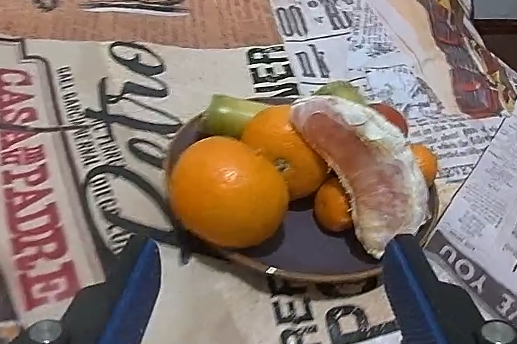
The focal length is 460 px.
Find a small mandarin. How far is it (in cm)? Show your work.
Pixel: (332, 205)
Opposite edges: (326, 182), (337, 233)
Size in the image = sqrt((337 - 326)**2 + (233 - 182)**2) = 52 px
Actual size ~ 3.3 cm
Depth = focal length * actual size / size in the image = 460 * 3.3 / 52 = 29.2 cm
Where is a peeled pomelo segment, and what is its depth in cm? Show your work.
Pixel: (366, 176)
Opposite edges: (338, 179), (408, 140)
Size in the image = sqrt((408 - 338)**2 + (179 - 140)**2) = 80 px
Actual size ~ 4.7 cm
Depth = focal length * actual size / size in the image = 460 * 4.7 / 80 = 27.0 cm
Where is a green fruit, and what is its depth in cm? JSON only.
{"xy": [229, 115], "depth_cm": 32.0}
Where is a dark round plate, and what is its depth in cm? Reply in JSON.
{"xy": [310, 261], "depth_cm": 26.3}
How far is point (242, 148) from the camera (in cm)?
24.5
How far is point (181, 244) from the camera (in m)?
0.268
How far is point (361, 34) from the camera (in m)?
0.493
